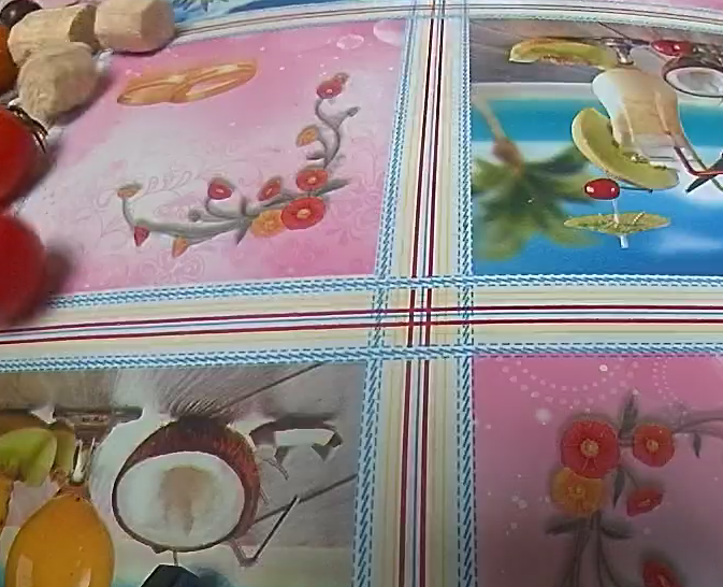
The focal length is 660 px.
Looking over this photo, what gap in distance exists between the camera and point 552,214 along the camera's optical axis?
15.7 cm

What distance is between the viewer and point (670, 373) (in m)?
0.124

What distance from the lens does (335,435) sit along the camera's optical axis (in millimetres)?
127

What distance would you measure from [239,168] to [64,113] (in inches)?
3.72

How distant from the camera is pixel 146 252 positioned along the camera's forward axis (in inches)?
6.72

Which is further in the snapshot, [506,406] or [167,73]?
[167,73]

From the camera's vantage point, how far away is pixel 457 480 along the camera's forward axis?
0.117 metres

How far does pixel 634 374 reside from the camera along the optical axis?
12.6 cm

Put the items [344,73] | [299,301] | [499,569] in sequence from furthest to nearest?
[344,73], [299,301], [499,569]

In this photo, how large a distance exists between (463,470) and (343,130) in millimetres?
111

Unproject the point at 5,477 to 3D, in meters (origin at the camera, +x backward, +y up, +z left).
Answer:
(-0.133, -0.039, 0.084)

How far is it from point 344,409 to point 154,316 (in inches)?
2.21

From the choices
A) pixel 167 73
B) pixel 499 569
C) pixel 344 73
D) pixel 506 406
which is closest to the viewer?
pixel 499 569

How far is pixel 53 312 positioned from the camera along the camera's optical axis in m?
0.163

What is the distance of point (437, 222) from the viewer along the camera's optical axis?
6.32 inches

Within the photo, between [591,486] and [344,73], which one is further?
[344,73]

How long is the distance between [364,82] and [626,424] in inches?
5.40

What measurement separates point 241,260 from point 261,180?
0.030m

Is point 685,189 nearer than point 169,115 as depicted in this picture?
Yes

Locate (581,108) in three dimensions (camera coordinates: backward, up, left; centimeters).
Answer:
(-18.4, 5.7, -6.3)

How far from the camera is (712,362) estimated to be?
124mm

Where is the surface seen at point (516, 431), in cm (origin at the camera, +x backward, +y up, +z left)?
(-12.2, -2.6, -2.9)
